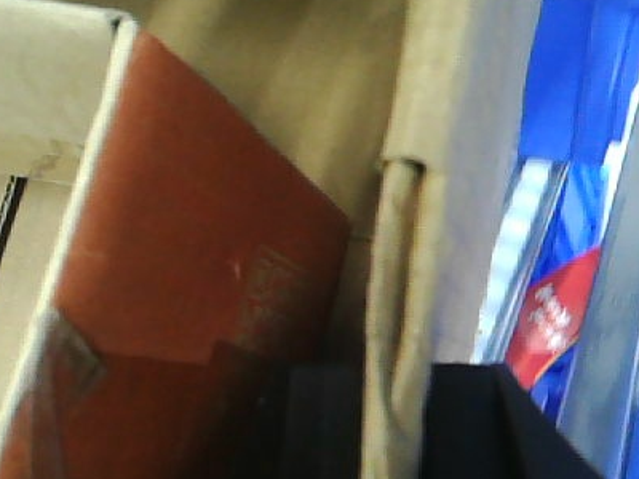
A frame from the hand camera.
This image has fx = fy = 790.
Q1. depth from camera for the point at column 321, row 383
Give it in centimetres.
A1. 10 centimetres.

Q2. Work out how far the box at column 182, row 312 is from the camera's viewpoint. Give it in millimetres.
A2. 131 millimetres.

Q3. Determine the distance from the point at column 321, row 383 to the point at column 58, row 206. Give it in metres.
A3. 0.23 metres.

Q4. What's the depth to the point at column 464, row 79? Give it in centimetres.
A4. 9 centimetres.

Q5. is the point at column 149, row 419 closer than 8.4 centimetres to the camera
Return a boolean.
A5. False

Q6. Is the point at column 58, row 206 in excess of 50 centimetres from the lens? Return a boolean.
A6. False

